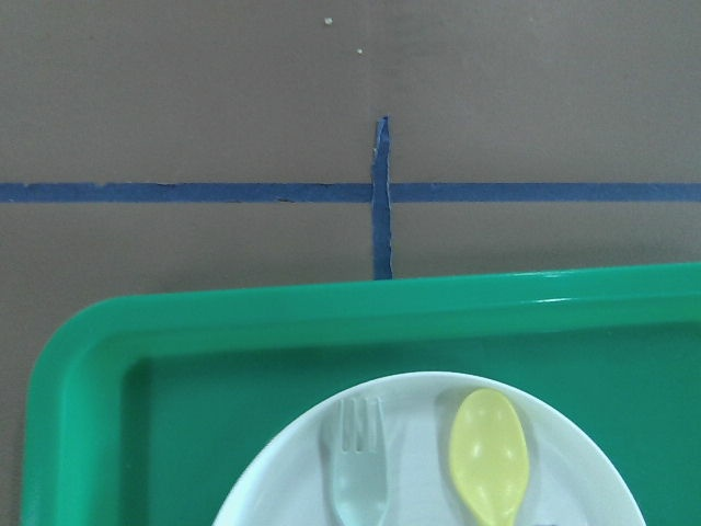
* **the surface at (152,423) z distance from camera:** 8.5 inches
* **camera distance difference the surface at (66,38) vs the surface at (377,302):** 1.9 inches
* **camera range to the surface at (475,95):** 10.3 inches
